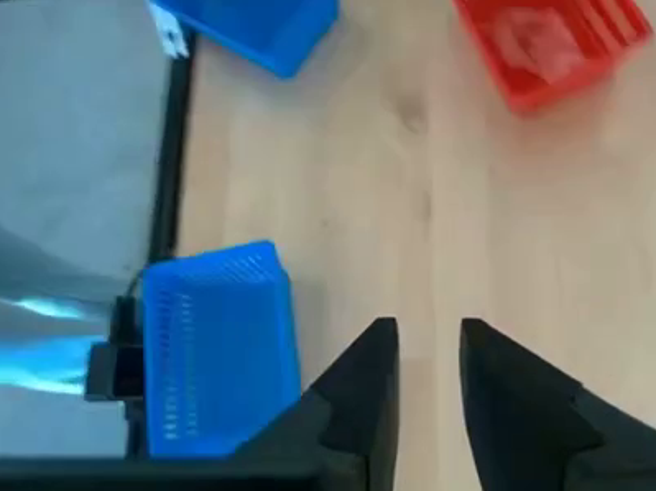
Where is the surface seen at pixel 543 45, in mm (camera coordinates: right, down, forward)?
(186, -173, 443)

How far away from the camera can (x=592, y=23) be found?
42.1 cm

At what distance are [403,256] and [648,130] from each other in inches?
8.64

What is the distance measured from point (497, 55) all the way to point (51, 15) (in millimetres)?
1799

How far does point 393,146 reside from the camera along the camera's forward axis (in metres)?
0.465

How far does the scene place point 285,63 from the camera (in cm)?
49.7

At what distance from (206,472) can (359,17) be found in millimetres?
531

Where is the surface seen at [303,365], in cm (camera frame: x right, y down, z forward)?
(-1.9, 9.8, 43.9)

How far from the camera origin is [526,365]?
3.03 inches

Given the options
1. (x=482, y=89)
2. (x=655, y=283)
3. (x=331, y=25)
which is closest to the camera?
(x=655, y=283)

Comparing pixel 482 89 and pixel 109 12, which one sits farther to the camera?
pixel 109 12

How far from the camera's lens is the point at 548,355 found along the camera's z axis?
38.6 centimetres

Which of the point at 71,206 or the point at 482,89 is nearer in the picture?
the point at 482,89

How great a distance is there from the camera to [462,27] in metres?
0.473

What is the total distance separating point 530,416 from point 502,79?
1.288 feet

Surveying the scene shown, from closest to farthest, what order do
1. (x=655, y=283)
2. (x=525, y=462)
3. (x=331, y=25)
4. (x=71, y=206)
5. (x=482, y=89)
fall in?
(x=525, y=462)
(x=655, y=283)
(x=482, y=89)
(x=331, y=25)
(x=71, y=206)

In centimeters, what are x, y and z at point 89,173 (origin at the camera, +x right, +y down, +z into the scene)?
(-68.3, -20.9, 159.6)

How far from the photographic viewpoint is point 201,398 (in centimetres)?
44.2

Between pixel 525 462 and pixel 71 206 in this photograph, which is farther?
pixel 71 206

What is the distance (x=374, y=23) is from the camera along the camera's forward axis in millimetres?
503

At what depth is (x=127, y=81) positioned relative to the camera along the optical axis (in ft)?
5.363

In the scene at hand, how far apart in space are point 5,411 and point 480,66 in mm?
1442

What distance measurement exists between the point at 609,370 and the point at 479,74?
0.871ft
